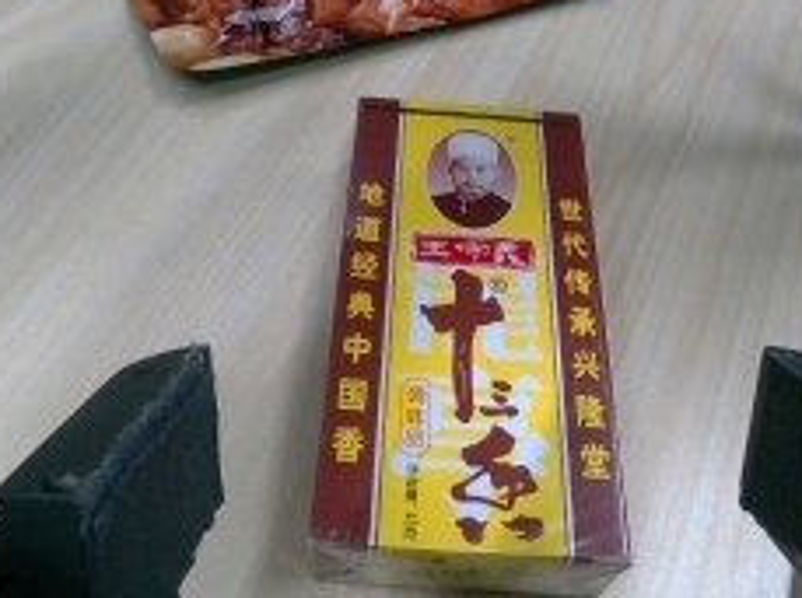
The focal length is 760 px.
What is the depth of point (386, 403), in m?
0.15
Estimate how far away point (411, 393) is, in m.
0.15
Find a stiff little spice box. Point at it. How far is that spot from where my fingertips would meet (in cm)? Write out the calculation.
Where the fingertips would meet: at (486, 389), depth ≈ 11.2 cm
Stiff little spice box: at (471, 466), depth ≈ 14.3 cm
Ahead = object depth − fingertip depth = 14.3 − 11.2 = 3.1 cm
Right of the fingertips ≈ 0.0 cm
Down from the fingertips ≈ 1.6 cm
Total distance = √(ahead² + right² + down²) = √(3.1² + 0.0² + 1.6²) = 3.5 cm
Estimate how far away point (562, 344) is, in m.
0.16
